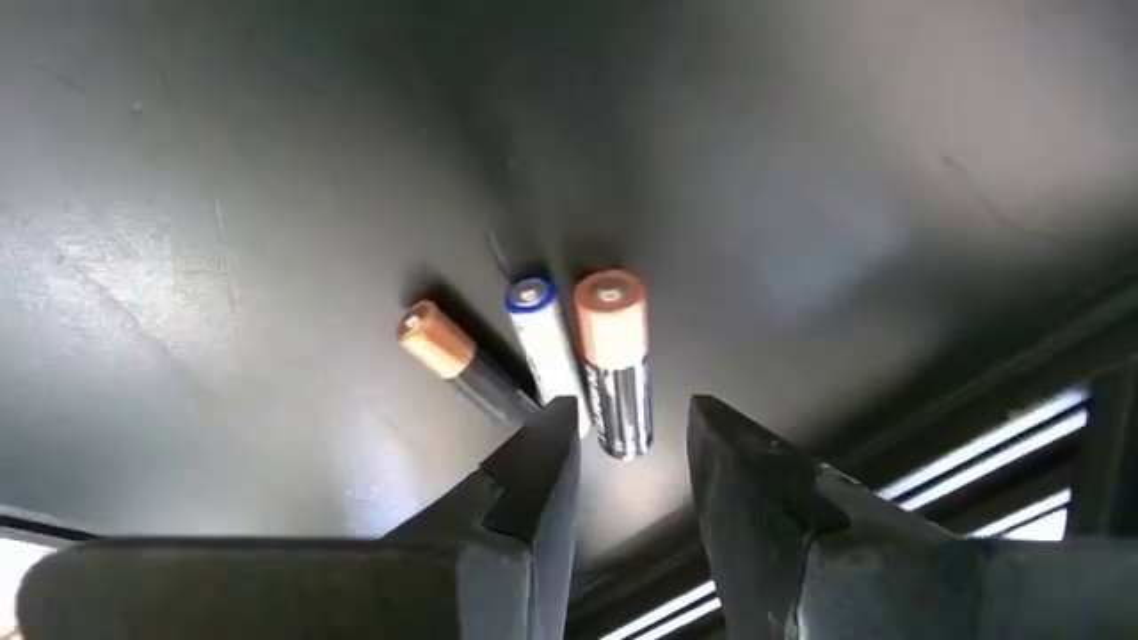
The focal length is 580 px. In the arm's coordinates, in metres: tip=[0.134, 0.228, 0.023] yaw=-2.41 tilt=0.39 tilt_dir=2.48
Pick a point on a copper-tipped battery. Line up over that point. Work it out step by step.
Copper-tipped battery: pixel (610, 294)
Going straight down, the gripper lands at: (617, 368)
Offset right in the picture ≈ -0.002 m
Offset up in the picture ≈ 0.015 m
Picture right, in the arm's axes = (cos(yaw), sin(yaw)) = (cos(-2.41), sin(-2.41)) = (-0.744, -0.668)
Picture up, in the arm's axes = (-sin(yaw), cos(yaw)) = (0.668, -0.744)
Move = offset right × picture right + offset up × picture up = -0.002 × (-0.744, -0.668) + 0.015 × (0.668, -0.744) = (0.012, -0.010) m
Goal = tip + move = (0.134, 0.228) + (0.012, -0.010) = (0.146, 0.218) m
Distance to move = √(0.012² + (-0.010)²) = 0.016 m
Lined up to begin with (within 0.02 m)? 0.016 < 0.02, so yes
